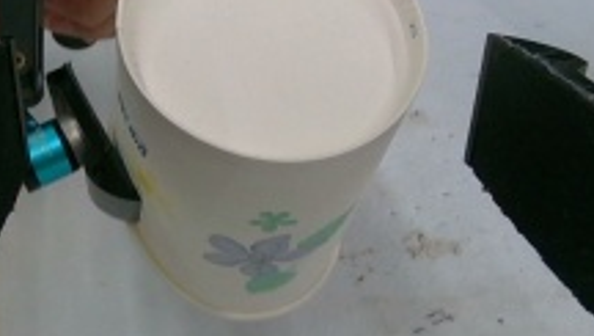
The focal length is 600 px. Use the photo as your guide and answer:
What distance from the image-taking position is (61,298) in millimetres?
235

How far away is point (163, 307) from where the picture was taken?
0.234 metres

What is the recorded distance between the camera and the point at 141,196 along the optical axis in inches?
5.36

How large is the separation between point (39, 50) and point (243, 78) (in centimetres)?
7.2

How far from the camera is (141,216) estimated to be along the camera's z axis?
14.6 centimetres

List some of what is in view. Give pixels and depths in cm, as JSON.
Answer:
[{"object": "cup", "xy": [265, 37], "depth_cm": 10.2}]

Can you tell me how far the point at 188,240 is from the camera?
136 mm

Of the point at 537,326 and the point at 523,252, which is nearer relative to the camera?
the point at 537,326

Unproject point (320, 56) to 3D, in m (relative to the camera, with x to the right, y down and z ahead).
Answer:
(0.004, -0.019, 0.102)

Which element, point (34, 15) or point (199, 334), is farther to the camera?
point (199, 334)

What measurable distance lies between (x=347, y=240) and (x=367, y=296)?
26 millimetres

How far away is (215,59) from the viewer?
9.9cm

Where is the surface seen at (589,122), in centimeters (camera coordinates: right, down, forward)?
(3.6, -0.6, 8.1)

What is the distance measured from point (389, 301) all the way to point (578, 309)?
0.066 metres

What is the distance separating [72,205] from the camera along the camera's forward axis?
0.267 metres

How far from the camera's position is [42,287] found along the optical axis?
238 mm

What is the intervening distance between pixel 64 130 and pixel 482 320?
16.7 centimetres

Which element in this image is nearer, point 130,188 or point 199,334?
point 130,188
